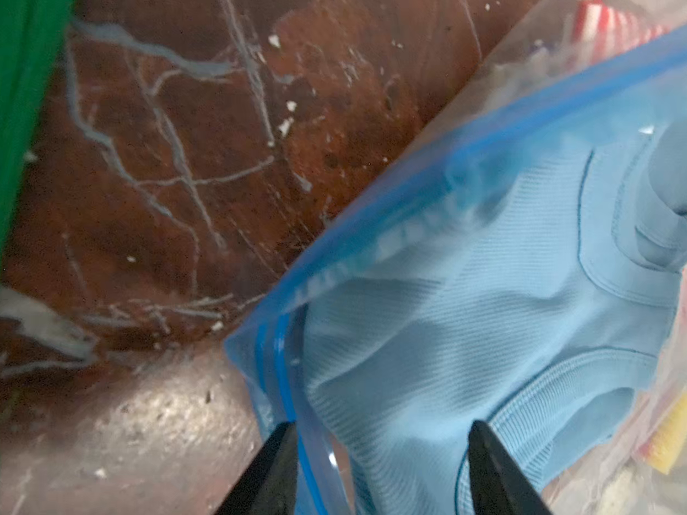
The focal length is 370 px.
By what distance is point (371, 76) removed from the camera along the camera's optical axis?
11.3cm

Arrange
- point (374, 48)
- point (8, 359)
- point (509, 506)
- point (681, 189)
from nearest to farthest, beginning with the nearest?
point (509, 506) < point (8, 359) < point (374, 48) < point (681, 189)

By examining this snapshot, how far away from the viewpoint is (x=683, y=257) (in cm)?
20.2

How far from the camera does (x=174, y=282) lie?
101mm

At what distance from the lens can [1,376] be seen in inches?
3.48

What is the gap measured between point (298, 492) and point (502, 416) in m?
0.08

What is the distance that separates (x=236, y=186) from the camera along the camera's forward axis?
102 millimetres

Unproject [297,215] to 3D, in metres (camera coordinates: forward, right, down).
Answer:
(0.114, -0.013, -0.012)

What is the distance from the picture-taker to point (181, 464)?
0.12 m

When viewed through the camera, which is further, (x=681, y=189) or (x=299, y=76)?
(x=681, y=189)

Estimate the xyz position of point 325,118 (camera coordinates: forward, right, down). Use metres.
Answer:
(0.110, -0.005, -0.039)

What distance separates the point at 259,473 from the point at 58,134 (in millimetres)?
76

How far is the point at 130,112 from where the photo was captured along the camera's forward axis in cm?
8.5

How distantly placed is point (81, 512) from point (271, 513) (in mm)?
60

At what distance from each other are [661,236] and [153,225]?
0.24 meters

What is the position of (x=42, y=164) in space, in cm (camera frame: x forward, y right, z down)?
(8.1, -6.0, -1.8)

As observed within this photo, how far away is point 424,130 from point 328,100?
0.129 feet

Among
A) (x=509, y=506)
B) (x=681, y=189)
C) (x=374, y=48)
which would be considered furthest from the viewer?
(x=681, y=189)

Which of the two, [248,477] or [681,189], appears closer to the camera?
[248,477]

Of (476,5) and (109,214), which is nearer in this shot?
(109,214)

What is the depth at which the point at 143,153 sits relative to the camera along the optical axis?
8.9cm

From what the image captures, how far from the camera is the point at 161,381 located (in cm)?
10.7

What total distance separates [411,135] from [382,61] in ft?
0.09
